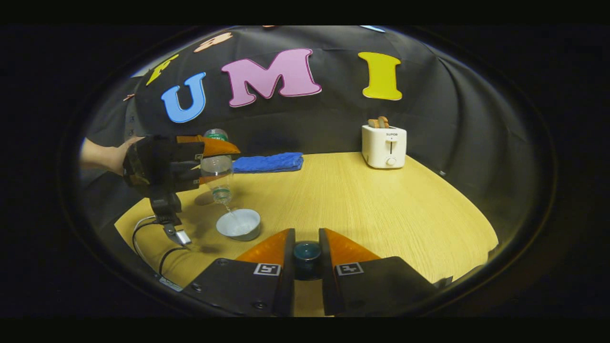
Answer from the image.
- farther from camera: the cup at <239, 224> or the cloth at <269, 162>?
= cloth
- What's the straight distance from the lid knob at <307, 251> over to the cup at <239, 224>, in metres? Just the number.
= 0.206
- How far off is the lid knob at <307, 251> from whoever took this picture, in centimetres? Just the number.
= 10.7
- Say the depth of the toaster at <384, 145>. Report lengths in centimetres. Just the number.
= 43.6
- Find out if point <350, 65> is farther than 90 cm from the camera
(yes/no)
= no
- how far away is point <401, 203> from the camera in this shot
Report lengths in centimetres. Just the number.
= 29.9
